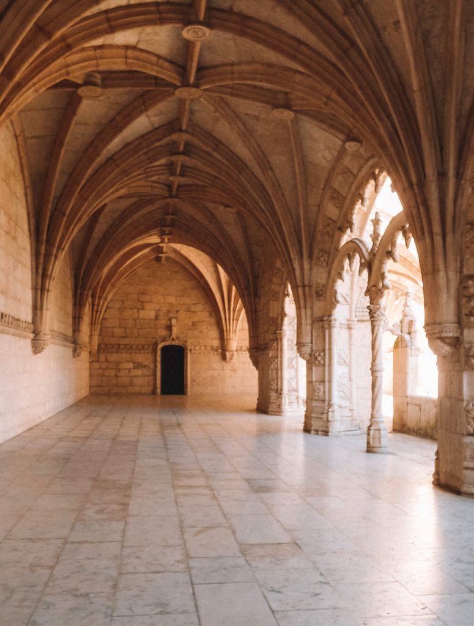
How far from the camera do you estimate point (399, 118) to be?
6082 millimetres

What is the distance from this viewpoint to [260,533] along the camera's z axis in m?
4.20

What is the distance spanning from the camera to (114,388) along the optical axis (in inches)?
861

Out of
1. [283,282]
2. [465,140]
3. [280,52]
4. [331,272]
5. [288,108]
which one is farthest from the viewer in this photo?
[283,282]

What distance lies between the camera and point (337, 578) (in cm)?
334

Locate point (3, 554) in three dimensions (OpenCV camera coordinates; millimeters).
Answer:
(-1395, 1444, 3662)

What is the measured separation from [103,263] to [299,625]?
14790 millimetres

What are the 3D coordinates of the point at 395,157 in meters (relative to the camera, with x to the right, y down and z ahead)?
(1.60, -1.58, 6.20)

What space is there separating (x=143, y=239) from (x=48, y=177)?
935cm

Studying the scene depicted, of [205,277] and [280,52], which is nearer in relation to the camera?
[280,52]

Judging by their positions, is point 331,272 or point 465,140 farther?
point 331,272

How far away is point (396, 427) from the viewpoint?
10.7 metres

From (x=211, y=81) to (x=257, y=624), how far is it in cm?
713

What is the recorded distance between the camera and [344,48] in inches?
247

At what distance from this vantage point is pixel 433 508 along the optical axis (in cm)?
500

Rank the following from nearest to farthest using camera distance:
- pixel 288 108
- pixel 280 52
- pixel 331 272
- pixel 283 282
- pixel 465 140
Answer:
pixel 465 140 < pixel 280 52 < pixel 288 108 < pixel 331 272 < pixel 283 282

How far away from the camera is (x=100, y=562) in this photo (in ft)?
11.6

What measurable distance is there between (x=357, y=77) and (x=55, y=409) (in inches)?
379

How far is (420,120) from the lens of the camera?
5.88 metres

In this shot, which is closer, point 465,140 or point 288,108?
point 465,140

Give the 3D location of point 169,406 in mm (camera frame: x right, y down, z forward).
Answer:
(-1766, 2442, 15914)

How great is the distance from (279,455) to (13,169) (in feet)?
19.0

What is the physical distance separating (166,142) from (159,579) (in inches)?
361
